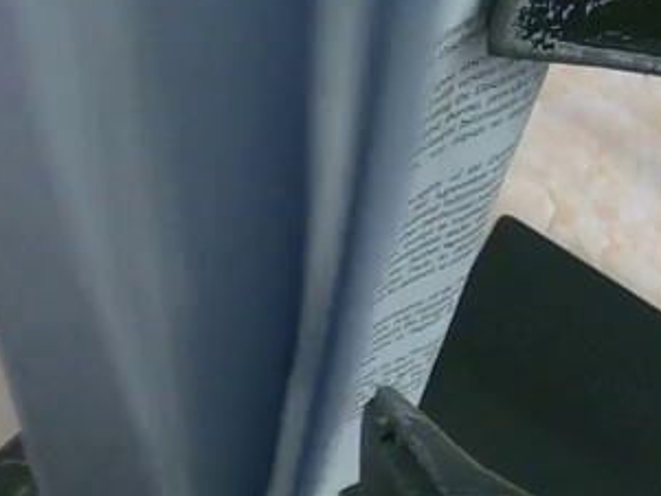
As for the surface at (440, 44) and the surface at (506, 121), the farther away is the surface at (506, 121).
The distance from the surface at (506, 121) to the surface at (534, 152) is twenty-seven centimetres.
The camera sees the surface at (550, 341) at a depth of forty centimetres.
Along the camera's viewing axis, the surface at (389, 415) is thirteen centimetres out.
